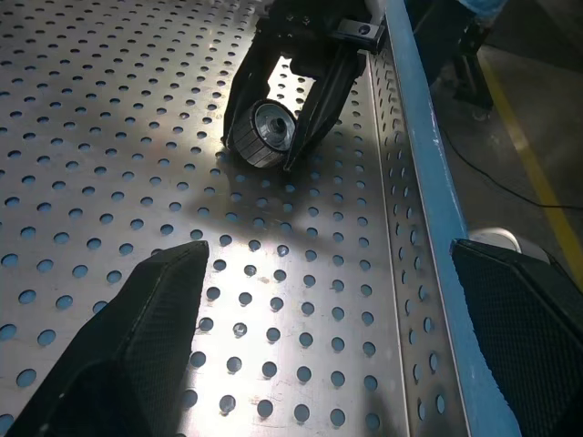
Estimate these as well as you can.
Question: please estimate depth for the point at (374, 21)
Report lengths in cm.
Answer: 20.3 centimetres

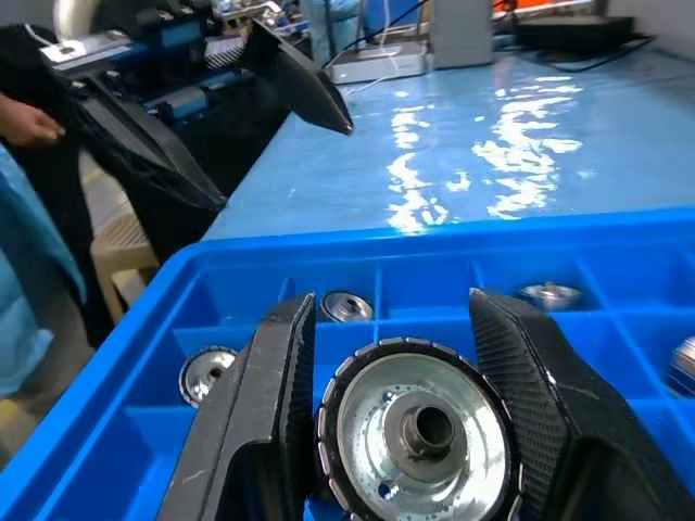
Question: please estimate depth for the metal roller near (419, 434)
Report lengths in cm.
Answer: 6.8 centimetres

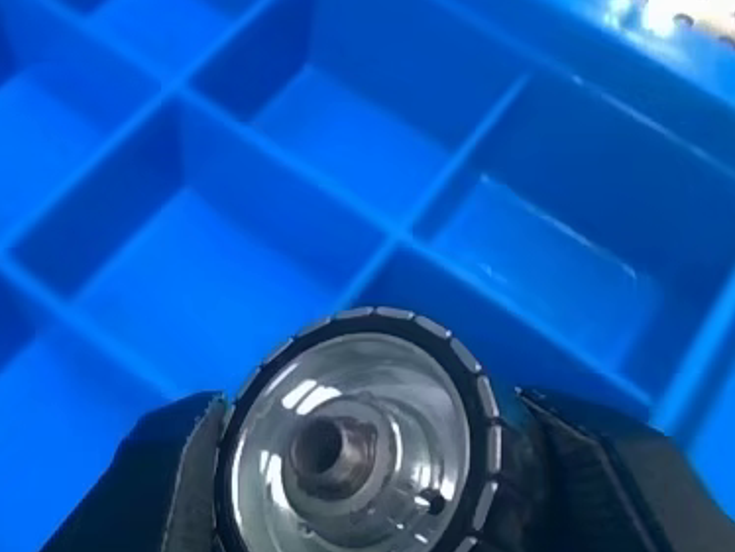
Question: please estimate depth for the roller near (364, 472)
Report lengths in cm.
Answer: 8.9 centimetres

